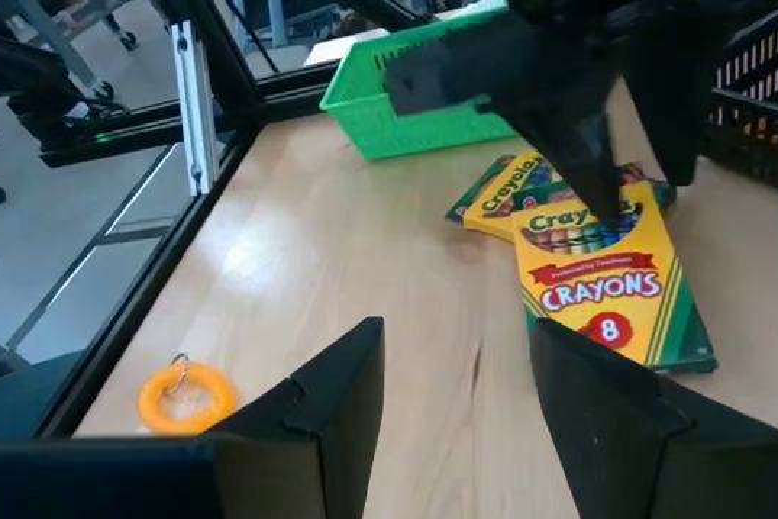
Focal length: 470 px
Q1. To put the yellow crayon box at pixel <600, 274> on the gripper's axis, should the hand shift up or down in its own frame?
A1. Down.

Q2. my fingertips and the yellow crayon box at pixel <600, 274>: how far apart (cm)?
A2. Roughly 13.1 centimetres.

